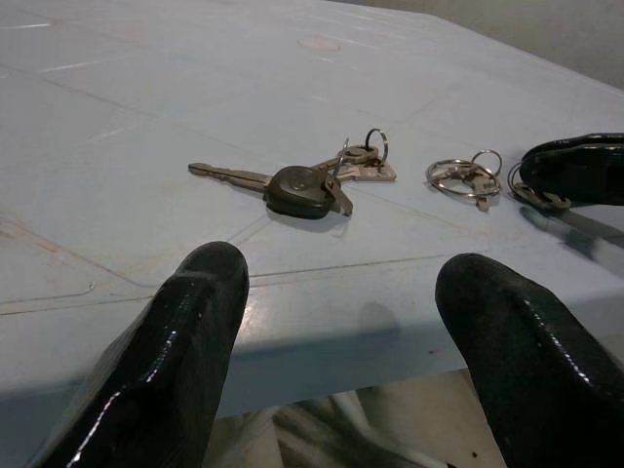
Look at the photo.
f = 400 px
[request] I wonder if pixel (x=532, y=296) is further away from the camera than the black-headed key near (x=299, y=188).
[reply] no
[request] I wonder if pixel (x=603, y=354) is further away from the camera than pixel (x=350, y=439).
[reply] no
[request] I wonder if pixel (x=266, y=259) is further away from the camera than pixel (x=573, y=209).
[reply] no
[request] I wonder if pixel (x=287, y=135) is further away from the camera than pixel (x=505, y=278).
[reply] yes
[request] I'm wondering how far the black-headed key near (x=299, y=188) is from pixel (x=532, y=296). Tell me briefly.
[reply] They're about 0.132 meters apart.
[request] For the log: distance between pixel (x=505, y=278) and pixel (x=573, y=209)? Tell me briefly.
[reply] About 0.199 meters apart.
